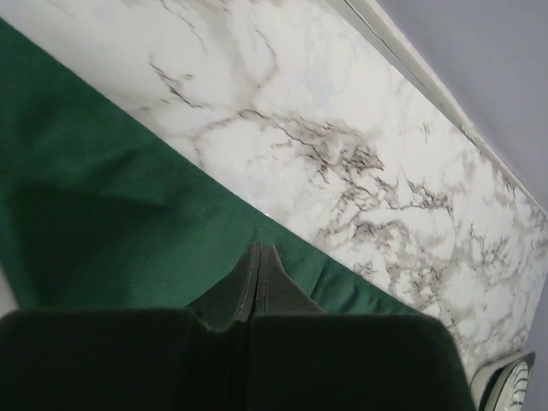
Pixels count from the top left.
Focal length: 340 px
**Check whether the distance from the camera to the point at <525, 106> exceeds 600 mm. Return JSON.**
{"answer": false}

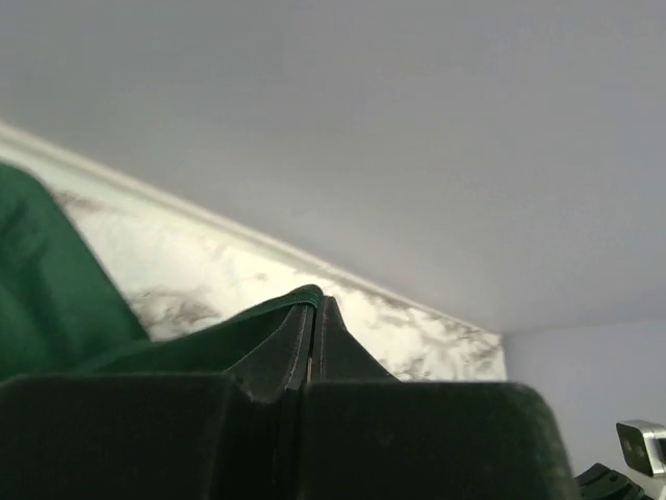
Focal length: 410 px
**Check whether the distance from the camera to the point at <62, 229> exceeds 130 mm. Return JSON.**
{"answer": true}

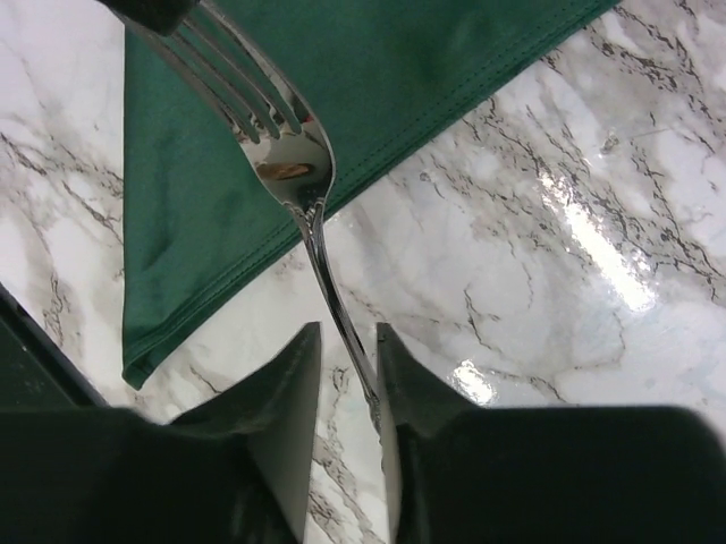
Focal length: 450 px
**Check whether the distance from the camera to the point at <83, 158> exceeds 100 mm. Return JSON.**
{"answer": true}

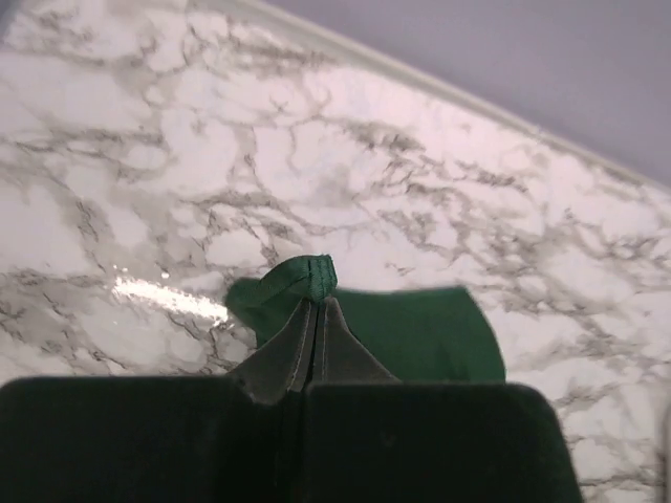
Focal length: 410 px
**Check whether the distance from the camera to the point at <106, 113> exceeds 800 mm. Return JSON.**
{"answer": false}

